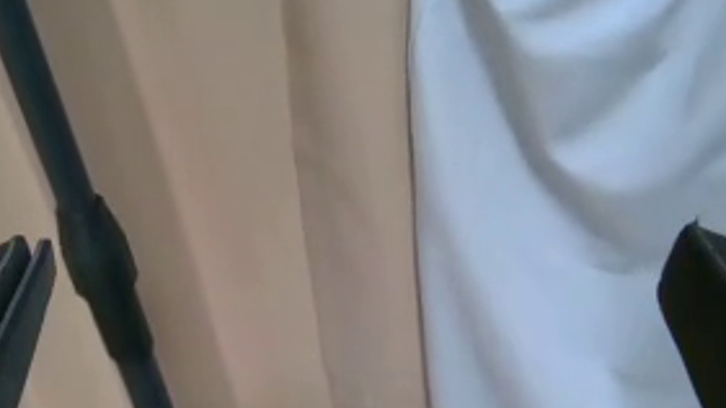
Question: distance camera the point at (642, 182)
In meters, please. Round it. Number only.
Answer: 0.64

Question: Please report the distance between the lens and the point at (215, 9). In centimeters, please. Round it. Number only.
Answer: 60

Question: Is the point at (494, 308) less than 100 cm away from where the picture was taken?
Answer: yep

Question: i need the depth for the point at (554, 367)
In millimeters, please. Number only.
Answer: 762

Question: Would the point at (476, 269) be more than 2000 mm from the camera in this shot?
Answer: nope

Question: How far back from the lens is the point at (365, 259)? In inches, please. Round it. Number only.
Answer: 26

